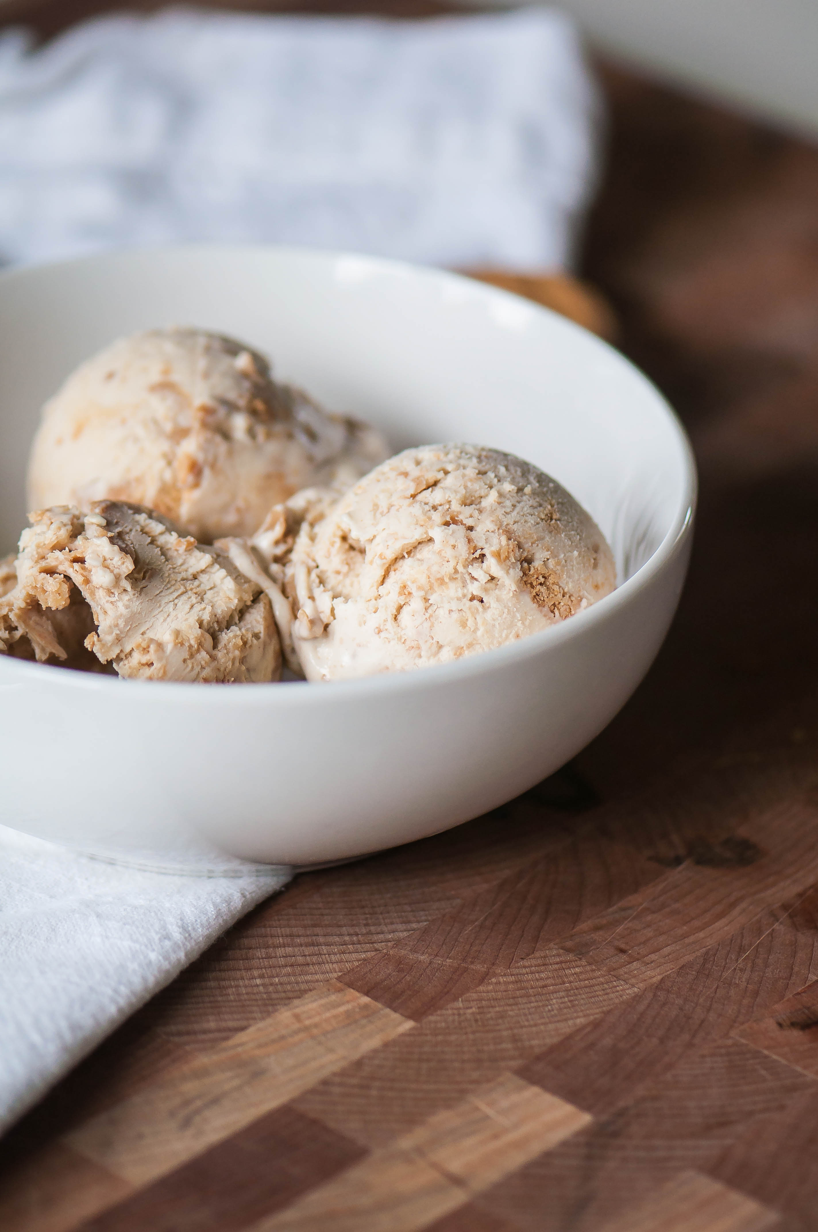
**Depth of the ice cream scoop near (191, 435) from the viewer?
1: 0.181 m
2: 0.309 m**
2

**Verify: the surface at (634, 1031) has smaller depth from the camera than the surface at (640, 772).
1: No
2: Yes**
2

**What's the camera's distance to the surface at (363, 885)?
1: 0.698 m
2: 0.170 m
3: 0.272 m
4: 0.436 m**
3

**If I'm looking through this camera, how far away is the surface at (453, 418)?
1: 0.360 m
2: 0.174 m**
1

